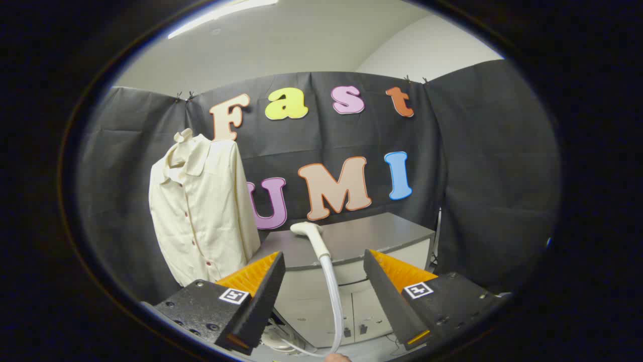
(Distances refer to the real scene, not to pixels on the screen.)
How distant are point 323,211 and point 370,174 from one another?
34.2 centimetres

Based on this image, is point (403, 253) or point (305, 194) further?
point (305, 194)

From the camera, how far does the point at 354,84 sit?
0.902 m

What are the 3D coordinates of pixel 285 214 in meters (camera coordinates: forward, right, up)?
(0.808, -0.210, -0.181)

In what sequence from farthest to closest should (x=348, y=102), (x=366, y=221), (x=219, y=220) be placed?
(x=348, y=102), (x=366, y=221), (x=219, y=220)

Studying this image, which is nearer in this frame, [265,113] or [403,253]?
[403,253]

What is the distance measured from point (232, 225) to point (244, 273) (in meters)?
0.323

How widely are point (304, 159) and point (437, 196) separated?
92.4 cm

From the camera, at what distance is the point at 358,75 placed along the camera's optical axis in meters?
0.923

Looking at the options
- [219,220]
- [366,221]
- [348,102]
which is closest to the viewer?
[219,220]

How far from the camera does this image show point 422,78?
97.4 centimetres

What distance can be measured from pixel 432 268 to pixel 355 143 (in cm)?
151.9

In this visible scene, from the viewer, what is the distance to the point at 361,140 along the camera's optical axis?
0.862m

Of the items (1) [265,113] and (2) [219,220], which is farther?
(1) [265,113]

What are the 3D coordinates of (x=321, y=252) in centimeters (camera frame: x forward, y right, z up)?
(35.2, -1.2, -18.3)

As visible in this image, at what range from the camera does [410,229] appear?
46.4 cm

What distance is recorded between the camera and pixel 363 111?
0.885m

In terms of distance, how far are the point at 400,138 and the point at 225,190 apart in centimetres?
98.1

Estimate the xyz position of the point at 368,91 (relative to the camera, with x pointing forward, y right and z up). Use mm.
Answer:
(915, 296, 740)

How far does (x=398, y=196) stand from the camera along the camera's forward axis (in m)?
0.881

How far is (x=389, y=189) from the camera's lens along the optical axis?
0.877m

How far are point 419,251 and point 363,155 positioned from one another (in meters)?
0.633

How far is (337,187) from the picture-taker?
828mm
